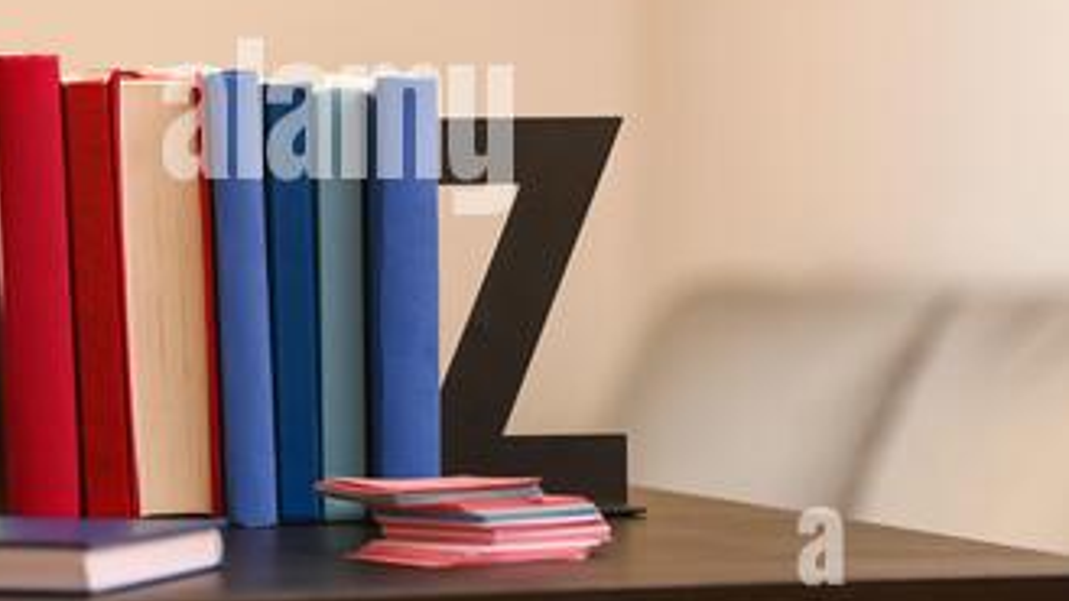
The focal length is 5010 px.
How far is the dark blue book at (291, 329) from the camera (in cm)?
233.9
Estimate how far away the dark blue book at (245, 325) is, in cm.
232.4
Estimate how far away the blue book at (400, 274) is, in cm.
233.9
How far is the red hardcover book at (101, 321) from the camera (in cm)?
232.9
